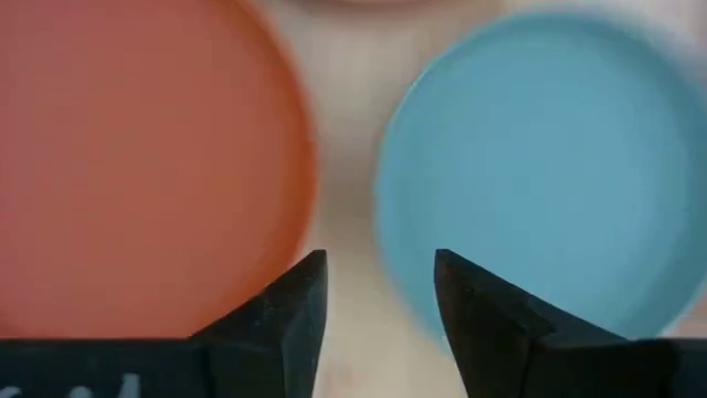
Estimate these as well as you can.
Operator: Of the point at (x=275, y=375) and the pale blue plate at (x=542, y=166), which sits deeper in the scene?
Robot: pale blue plate at (x=542, y=166)
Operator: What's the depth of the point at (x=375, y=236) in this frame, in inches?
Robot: 7.7
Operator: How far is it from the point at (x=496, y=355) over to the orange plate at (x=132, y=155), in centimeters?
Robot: 18.7
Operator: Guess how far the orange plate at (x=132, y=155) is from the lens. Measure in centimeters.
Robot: 18.1
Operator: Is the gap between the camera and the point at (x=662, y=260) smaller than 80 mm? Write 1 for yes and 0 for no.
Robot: 0
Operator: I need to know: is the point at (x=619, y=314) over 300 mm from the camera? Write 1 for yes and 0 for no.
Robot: 0
